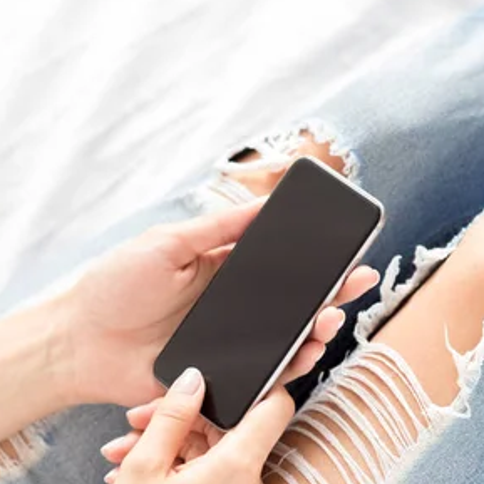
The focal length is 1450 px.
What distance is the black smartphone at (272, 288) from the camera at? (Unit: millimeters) Roughly 723 millimeters.
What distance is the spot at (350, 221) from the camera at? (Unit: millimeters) Roughly 720 millimeters.
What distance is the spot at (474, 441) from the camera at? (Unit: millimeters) Roughly 698 millimeters.
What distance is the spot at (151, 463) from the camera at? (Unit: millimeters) Roughly 669 millimeters.
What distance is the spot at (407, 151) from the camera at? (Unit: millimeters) Roughly 786 millimeters.
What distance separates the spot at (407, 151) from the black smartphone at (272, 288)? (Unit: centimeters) Roughly 12.0 centimeters.
